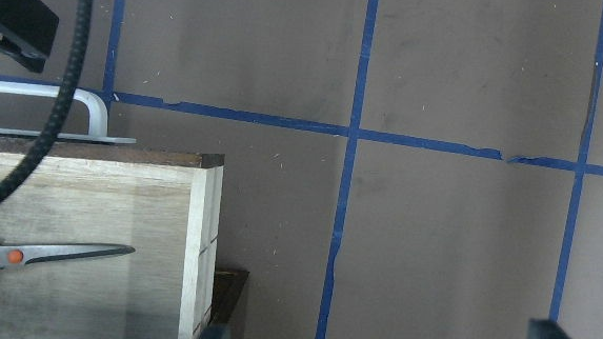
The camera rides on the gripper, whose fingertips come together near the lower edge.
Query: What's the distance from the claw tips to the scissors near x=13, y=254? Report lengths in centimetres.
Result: 32.3 centimeters
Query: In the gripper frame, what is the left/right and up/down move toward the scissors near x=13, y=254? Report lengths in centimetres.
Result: left by 25.5 centimeters, then down by 3.6 centimeters
